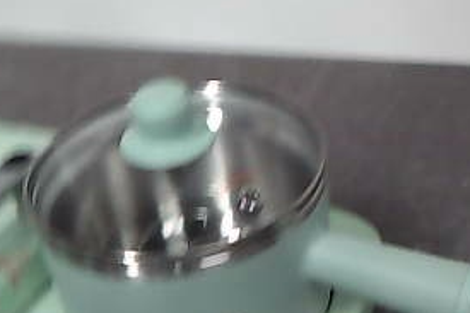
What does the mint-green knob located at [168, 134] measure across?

46 millimeters wide.

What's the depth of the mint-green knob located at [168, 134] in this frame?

The mint-green knob located at [168, 134] sits about 381 millimeters away.

